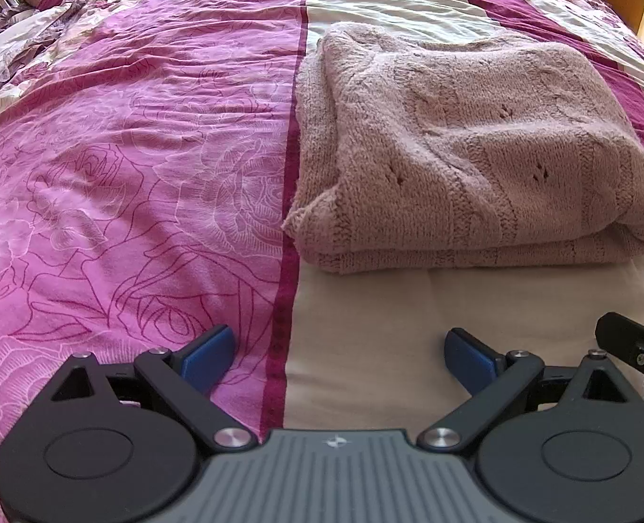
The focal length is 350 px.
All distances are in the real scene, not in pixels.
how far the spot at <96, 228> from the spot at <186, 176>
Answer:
Around 6.3cm.
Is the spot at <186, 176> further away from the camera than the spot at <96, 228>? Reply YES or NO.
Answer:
YES
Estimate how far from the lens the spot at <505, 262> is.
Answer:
15.1cm, roughly.
